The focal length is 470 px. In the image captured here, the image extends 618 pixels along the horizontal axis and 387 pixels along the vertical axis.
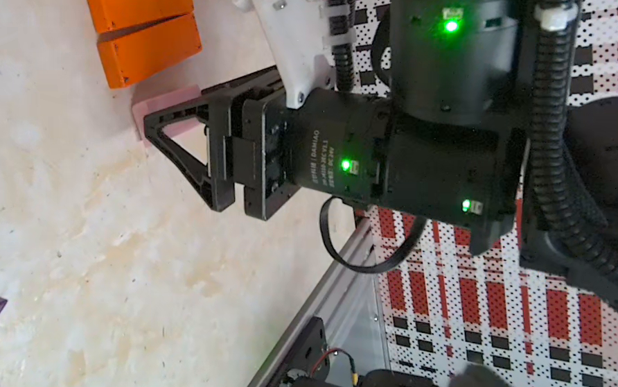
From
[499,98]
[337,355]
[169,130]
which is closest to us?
[499,98]

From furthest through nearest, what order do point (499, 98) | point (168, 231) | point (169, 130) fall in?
1. point (168, 231)
2. point (169, 130)
3. point (499, 98)

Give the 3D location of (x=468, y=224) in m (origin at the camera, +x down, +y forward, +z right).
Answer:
(0.011, 0.236, 0.070)

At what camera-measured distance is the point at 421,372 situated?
794mm

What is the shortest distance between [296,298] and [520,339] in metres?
0.345

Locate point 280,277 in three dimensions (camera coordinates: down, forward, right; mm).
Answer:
(78, 495, -34)

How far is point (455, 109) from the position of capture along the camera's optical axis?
8.11 inches

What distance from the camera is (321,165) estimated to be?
10.12 inches

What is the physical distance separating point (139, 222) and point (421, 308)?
1.764 ft

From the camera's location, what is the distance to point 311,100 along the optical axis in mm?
258

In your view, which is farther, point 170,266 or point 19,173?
point 170,266

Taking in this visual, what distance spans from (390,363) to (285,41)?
66.6cm

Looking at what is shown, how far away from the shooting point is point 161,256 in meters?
0.329

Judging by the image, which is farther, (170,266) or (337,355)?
(337,355)

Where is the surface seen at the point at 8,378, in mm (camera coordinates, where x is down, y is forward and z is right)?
(89, 230, -155)

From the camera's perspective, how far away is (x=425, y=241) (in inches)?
27.86

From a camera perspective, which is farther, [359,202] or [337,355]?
[337,355]

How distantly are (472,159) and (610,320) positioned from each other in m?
0.530

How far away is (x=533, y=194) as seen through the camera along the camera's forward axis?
213 millimetres

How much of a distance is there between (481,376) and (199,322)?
30.5 centimetres

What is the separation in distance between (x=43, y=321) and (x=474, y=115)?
23.8 centimetres

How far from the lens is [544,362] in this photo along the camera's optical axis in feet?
2.323

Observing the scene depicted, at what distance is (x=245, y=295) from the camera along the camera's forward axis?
0.434 meters
